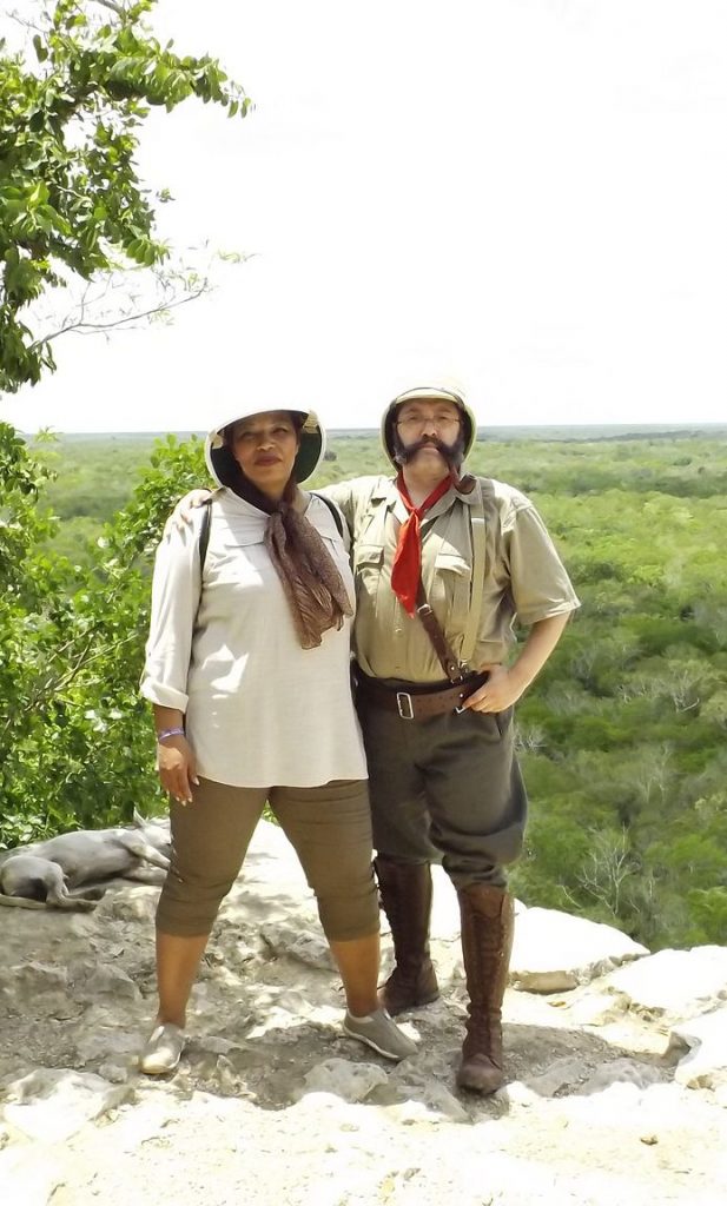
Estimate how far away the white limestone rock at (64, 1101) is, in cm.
283.8
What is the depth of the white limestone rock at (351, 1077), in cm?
301.6
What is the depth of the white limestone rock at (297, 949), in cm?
403.9
